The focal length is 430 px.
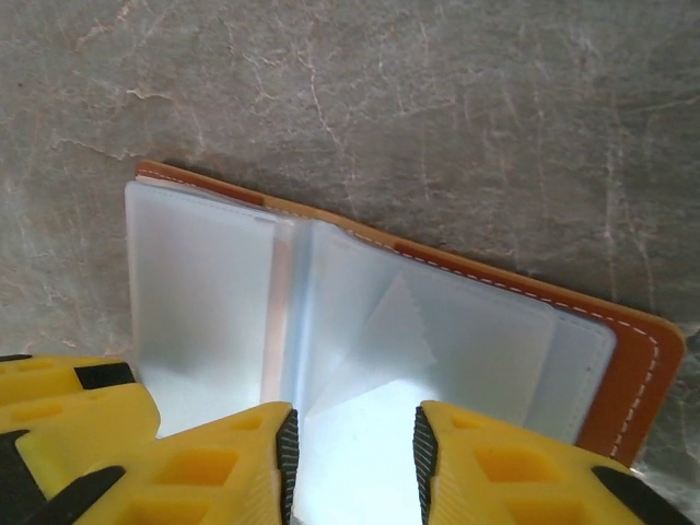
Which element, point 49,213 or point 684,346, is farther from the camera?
point 49,213

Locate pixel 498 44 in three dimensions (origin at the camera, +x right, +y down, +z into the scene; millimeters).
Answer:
(28, -42, 83)

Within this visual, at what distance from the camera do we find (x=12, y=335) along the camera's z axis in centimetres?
26.9

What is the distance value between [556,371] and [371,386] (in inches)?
1.76

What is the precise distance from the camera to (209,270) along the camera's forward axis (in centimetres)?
12.6

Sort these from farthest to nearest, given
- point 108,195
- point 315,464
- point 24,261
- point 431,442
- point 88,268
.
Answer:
point 24,261 > point 88,268 > point 108,195 > point 315,464 > point 431,442

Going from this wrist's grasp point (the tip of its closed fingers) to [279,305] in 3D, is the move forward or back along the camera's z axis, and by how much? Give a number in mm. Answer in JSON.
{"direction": "forward", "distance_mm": 23}

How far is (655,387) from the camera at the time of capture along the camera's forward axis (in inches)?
3.22

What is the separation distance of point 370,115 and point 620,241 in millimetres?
60

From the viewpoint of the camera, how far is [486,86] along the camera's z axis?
8.6cm

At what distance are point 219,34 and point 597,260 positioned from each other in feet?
0.37

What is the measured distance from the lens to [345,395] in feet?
0.38

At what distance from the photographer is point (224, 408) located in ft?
0.45

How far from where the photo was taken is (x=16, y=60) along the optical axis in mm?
183

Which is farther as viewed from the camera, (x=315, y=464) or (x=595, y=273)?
(x=315, y=464)

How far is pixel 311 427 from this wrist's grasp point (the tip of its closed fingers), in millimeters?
35

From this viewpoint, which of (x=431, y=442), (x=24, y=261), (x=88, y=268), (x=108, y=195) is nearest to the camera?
(x=431, y=442)

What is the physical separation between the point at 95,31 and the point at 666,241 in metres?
0.18

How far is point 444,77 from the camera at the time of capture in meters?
0.09

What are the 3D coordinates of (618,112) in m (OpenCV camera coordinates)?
(0.047, -0.026, 0.076)

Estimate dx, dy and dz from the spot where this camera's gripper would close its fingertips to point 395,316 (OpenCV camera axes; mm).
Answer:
(9, -21, 9)

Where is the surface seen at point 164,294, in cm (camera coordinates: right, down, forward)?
(-6.1, 1.1, 13.6)

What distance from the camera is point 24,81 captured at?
0.18 metres

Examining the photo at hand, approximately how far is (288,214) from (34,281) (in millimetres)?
196

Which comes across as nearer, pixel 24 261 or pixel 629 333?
pixel 629 333

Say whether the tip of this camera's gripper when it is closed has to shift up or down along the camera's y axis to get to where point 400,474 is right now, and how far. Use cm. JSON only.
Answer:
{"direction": "down", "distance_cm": 2.1}

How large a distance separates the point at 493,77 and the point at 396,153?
0.03 m
